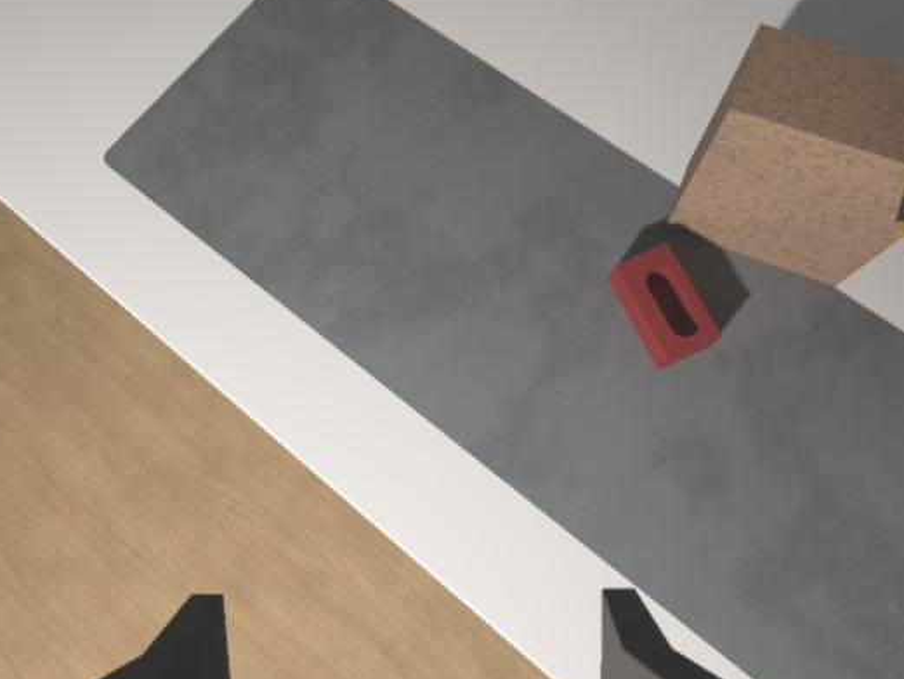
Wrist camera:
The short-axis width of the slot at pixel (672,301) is 1.8 cm.
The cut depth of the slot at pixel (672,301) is 1.8 cm.
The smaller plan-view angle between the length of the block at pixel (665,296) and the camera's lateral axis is 65°.
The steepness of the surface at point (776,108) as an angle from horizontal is 0°.
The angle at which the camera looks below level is 75°.
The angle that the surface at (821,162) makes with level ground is 90°.
